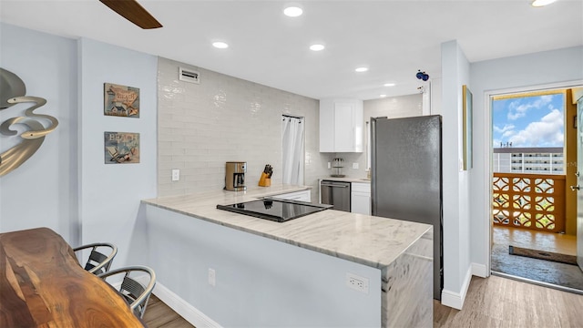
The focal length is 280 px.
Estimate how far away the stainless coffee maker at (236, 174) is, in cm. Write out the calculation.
Edge pixels: (235, 161), (235, 191)
Actual span ≈ 36.0 cm
Span in the image = 191 - 161 = 30 px
Distance from the camera = focal length · actual span / span in the image = 280 · 36.0 / 30 = 336.0 cm
